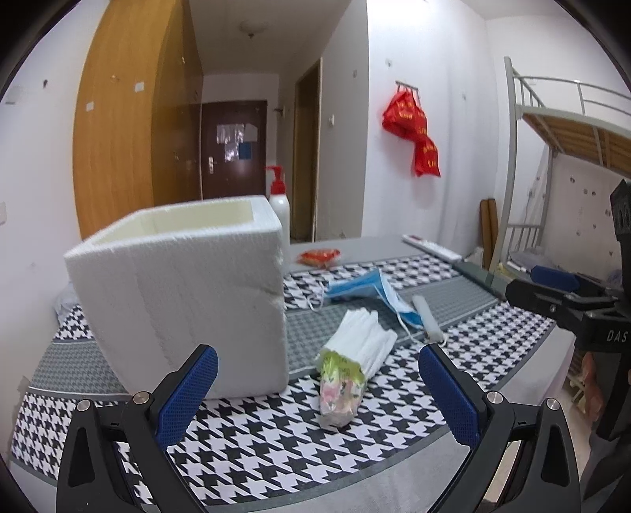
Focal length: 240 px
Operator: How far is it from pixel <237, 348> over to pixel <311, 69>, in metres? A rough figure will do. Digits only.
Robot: 2.64
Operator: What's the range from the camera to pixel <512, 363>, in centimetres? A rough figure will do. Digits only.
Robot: 23
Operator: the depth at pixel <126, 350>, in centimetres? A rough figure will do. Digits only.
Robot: 15
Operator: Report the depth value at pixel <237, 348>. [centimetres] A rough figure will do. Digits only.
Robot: 18
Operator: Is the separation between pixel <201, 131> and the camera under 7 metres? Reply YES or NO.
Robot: YES
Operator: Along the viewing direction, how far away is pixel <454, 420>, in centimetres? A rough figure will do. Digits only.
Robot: 7
